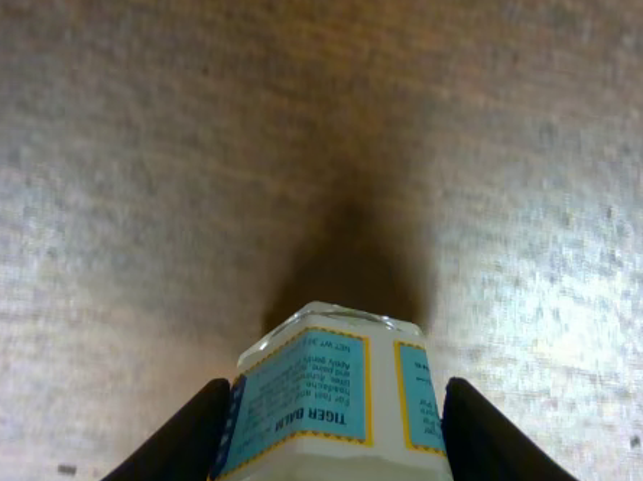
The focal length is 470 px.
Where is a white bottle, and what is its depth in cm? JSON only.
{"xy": [331, 431], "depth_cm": 6.6}
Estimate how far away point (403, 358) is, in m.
0.081
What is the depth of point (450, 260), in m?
0.088
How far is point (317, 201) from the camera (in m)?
0.081
